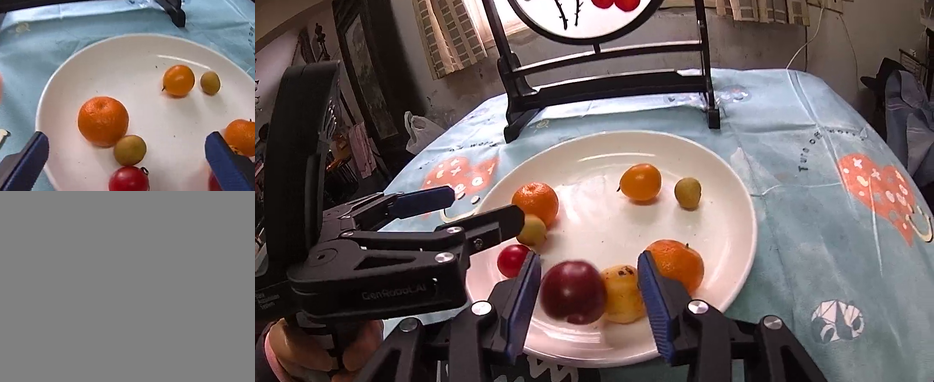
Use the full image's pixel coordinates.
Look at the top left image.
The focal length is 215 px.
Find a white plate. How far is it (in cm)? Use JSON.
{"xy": [63, 97], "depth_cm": 21.6}
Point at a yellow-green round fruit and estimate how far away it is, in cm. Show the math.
Location: (130, 149)
Edge pixels: (114, 158), (145, 143)
Size in pixels = √((145 - 114)² + (158 - 143)²) = 34 px
Real size ≈ 2.8 cm
Depth = focal length · real size / size in pixels = 215 · 2.8 / 34 = 17.7 cm
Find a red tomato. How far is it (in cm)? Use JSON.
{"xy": [128, 183], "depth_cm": 14.7}
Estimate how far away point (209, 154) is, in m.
0.107
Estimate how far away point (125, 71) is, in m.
0.270
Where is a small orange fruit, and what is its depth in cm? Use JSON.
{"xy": [179, 80], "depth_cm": 23.6}
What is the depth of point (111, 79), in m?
0.259
